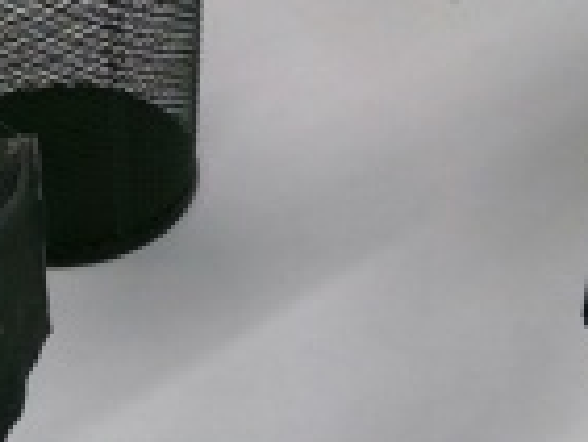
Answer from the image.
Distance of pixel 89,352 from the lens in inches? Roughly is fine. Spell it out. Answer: nine inches
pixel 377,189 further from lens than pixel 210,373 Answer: yes
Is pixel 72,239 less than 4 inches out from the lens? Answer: no
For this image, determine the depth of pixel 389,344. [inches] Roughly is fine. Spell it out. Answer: ten inches
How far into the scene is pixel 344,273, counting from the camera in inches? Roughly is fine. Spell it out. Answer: ten inches
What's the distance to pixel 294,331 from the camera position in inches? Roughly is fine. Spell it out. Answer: ten inches
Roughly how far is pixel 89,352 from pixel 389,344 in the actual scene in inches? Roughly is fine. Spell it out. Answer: three inches
